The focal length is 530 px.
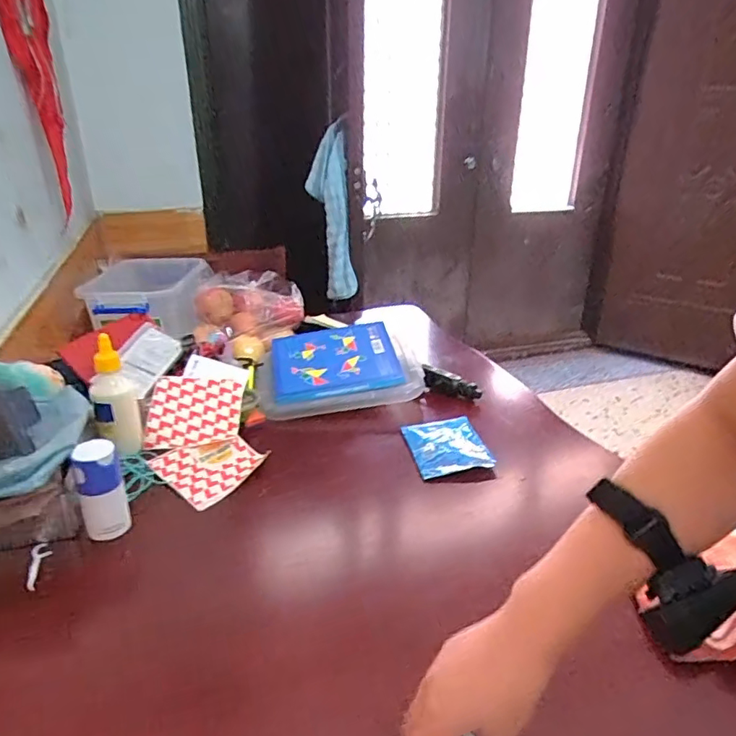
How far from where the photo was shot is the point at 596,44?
2.343 meters

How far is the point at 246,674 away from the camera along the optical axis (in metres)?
0.662

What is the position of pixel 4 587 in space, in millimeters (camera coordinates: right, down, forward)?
(-385, 232, 563)

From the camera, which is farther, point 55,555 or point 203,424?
point 203,424

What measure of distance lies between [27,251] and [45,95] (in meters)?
0.339

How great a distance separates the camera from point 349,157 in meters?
1.454

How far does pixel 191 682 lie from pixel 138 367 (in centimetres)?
47.9

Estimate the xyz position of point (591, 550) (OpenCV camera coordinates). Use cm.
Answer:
(15.8, 12.9, 37.6)

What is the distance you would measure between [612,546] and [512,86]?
95.89 inches

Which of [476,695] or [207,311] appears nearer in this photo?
[476,695]

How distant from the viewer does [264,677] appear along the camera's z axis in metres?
0.666

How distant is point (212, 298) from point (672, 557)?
0.882 meters

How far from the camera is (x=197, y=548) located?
682 millimetres

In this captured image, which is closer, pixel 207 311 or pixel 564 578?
pixel 564 578

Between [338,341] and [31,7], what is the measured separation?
874 millimetres

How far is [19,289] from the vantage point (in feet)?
4.144

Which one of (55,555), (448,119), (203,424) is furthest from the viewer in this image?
(448,119)

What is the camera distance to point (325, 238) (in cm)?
160.9

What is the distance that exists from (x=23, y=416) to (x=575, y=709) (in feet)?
2.271

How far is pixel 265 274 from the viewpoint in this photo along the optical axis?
3.593 feet

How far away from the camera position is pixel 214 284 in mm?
1031

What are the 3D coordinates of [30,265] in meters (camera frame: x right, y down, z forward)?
(-0.795, -0.241, 1.252)

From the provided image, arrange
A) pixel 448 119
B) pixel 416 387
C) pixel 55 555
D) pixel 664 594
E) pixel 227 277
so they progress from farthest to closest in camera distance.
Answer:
pixel 448 119
pixel 227 277
pixel 416 387
pixel 55 555
pixel 664 594
